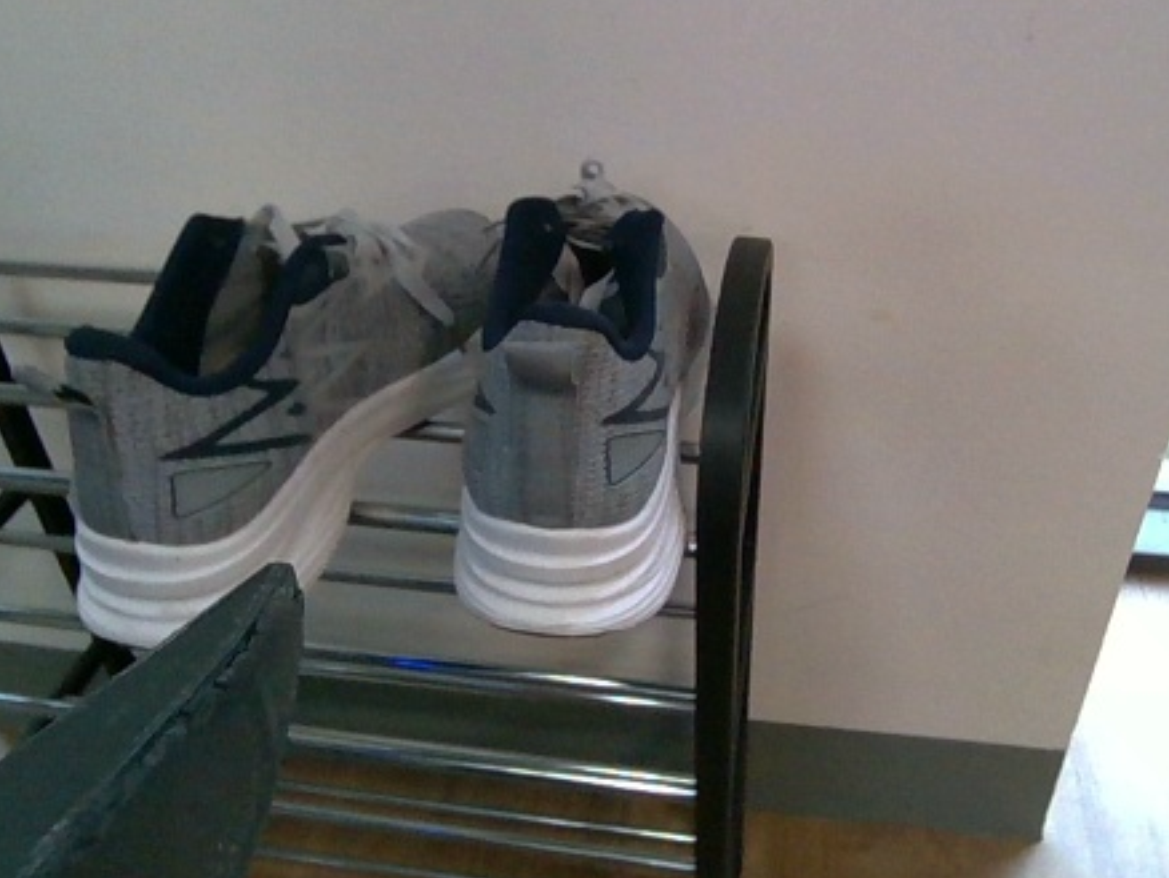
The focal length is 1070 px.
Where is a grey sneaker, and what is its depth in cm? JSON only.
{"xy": [286, 345], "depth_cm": 36.2}
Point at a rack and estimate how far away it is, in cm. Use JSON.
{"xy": [505, 807], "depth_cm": 87.6}
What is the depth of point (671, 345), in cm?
38.7
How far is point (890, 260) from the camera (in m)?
0.567
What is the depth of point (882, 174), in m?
0.542
